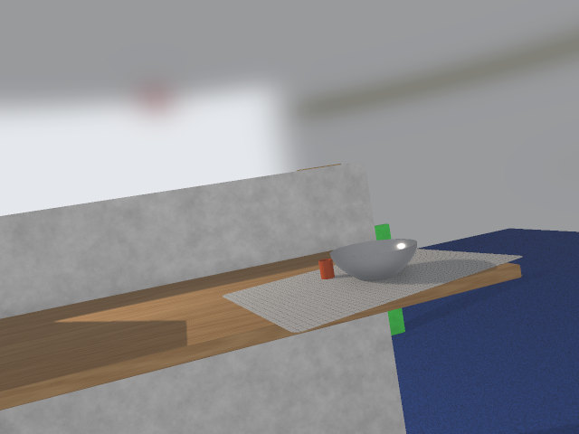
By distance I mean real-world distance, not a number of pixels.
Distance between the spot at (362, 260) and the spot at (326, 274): 7 inches
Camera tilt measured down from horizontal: 3°
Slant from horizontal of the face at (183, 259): 90°
